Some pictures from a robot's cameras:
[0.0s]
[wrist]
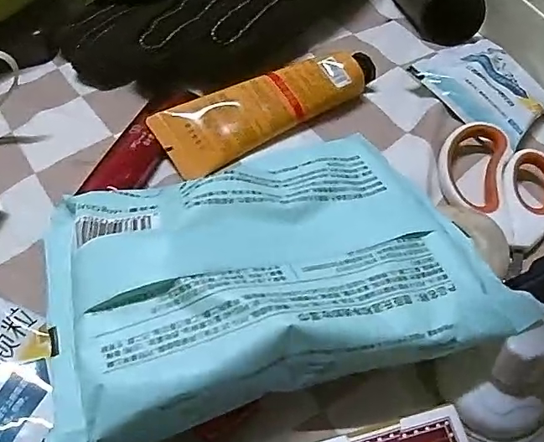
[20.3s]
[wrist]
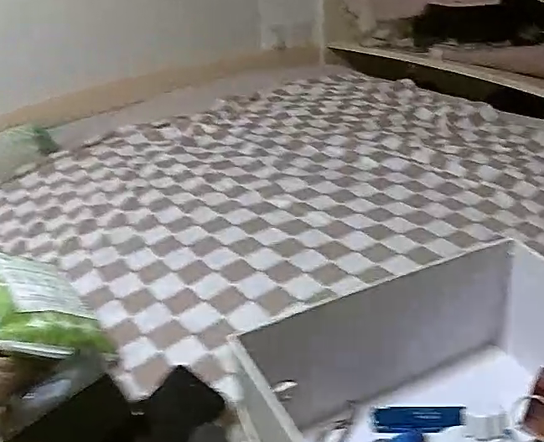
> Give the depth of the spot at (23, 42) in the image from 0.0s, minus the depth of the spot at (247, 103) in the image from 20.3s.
-98.3 cm.
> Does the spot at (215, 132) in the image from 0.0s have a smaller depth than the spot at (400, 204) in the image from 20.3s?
Yes.
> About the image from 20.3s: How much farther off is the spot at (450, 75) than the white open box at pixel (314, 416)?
92.7 cm.
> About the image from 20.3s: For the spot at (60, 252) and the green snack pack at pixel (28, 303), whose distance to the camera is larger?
The spot at (60, 252).
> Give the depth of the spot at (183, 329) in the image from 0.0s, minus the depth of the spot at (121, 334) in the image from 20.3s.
-38.9 cm.
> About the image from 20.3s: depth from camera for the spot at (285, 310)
53.9 cm.
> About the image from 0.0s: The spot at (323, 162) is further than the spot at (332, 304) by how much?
4.8 cm.
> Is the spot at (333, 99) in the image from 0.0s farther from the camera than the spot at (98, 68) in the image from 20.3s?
No.
